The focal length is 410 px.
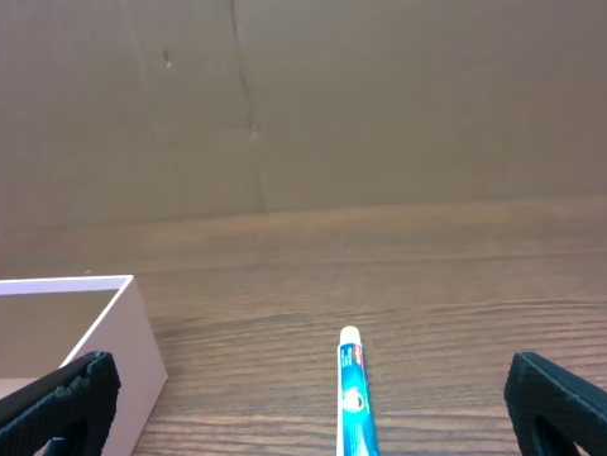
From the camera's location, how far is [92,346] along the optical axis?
24.7cm

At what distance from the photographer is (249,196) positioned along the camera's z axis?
2.080ft

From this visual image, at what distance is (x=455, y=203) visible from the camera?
60.7 cm

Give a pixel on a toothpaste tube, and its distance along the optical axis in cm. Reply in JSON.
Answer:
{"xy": [350, 393], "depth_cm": 29.5}

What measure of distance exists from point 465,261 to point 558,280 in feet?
0.304

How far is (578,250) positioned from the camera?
0.464 metres

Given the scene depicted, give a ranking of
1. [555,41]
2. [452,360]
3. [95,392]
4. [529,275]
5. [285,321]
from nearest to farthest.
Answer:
[95,392] → [452,360] → [285,321] → [529,275] → [555,41]

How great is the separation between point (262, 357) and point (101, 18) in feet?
1.572

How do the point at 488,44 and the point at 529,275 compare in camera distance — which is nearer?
the point at 529,275

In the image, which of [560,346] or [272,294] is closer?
[560,346]

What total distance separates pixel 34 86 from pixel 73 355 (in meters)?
0.502

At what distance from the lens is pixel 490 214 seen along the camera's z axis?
0.563 metres

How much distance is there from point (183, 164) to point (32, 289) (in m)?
0.328

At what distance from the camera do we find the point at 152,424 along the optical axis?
30.9 centimetres

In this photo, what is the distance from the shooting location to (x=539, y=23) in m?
0.507

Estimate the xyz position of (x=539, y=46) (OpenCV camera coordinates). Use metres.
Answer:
(0.303, -0.233, 0.519)

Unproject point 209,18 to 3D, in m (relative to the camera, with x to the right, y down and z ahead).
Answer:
(-0.121, -0.270, 0.526)

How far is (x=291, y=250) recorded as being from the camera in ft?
1.736
